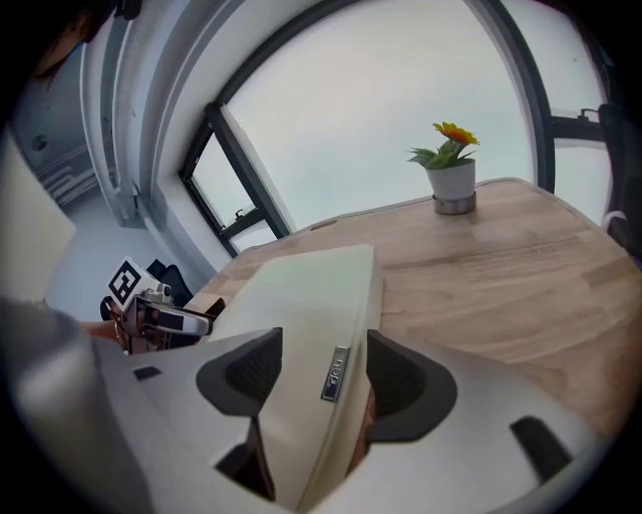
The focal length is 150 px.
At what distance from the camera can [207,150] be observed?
925 mm

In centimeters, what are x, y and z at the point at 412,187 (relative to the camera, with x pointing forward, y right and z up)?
(68.2, 45.9, 35.7)

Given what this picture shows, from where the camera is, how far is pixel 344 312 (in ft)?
0.439

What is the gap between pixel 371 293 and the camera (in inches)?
5.92

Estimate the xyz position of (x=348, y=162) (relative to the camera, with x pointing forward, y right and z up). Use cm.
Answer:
(73.3, 13.1, 50.4)

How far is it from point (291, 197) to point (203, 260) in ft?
4.396

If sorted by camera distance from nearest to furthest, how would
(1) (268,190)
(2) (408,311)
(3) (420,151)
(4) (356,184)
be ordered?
(2) (408,311) < (3) (420,151) < (4) (356,184) < (1) (268,190)

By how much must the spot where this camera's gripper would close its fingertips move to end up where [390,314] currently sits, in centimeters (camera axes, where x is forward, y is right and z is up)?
(5.9, 8.6, -1.7)

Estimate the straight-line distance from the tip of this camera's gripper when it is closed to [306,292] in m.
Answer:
0.075

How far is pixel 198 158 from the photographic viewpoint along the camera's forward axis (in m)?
0.981

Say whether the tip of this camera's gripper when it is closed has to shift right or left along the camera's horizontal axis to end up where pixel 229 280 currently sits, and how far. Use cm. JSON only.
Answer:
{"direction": "left", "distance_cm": 39.9}

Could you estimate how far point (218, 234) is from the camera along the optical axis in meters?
1.505

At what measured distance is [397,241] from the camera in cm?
28.1

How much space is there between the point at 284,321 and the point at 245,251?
0.912 meters

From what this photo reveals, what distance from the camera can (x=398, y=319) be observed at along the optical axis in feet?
0.508

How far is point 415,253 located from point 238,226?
1.511 metres

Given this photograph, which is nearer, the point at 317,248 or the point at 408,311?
the point at 408,311

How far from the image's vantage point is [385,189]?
0.749 metres

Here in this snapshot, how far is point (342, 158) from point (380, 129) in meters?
0.245

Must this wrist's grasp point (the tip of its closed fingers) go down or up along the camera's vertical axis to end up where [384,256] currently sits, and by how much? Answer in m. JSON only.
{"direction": "up", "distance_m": 0.052}

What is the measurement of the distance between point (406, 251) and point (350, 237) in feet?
0.550

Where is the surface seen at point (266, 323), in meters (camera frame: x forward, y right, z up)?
(0.141, -0.058, -0.068)

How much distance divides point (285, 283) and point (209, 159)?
1.492 m

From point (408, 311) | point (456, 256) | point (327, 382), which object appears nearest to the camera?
point (327, 382)

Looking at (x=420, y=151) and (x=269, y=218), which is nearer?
(x=420, y=151)

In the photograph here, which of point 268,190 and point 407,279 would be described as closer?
point 407,279

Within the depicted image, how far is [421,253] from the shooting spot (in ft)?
0.728
